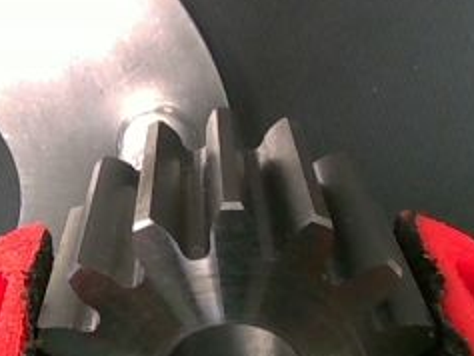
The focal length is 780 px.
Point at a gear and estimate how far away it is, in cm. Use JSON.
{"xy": [249, 291], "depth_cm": 7.7}
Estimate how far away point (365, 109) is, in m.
0.15
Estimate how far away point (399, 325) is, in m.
0.08
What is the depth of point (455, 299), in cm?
7.6
